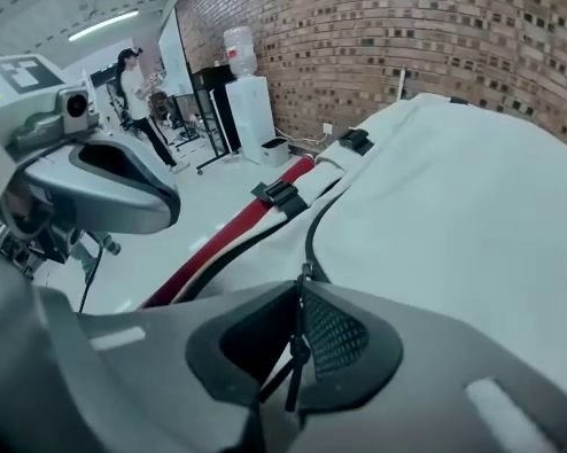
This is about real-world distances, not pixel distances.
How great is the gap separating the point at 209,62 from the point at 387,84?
2.303 m

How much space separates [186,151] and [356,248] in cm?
285.6

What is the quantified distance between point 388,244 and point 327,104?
4.579ft

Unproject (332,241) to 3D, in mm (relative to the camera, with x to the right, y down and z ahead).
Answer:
(41, 13, 146)

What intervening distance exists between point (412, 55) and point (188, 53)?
314.4 centimetres

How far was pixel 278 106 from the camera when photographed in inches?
57.48

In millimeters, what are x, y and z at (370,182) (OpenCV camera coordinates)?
(83, -40, 150)

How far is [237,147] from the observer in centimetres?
184.8

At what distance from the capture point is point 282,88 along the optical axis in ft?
4.183

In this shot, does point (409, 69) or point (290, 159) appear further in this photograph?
point (290, 159)

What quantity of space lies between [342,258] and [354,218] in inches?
1.45

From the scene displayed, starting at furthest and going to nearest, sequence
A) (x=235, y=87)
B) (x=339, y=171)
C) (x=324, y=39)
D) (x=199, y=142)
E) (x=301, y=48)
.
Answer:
(x=199, y=142)
(x=235, y=87)
(x=301, y=48)
(x=324, y=39)
(x=339, y=171)

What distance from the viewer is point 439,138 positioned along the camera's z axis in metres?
0.122

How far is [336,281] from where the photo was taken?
13.4 centimetres

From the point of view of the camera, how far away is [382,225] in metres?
0.134

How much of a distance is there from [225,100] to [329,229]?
1928mm

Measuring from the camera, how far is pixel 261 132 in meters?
1.511

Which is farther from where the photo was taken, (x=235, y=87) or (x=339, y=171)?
(x=235, y=87)

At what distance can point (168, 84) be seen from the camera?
1.574 m

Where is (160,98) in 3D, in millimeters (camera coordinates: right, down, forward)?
(-3065, -2883, 3020)

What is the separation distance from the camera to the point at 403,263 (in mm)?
120

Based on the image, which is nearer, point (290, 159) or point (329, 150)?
point (329, 150)

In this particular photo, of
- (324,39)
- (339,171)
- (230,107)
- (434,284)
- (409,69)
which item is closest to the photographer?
(434,284)
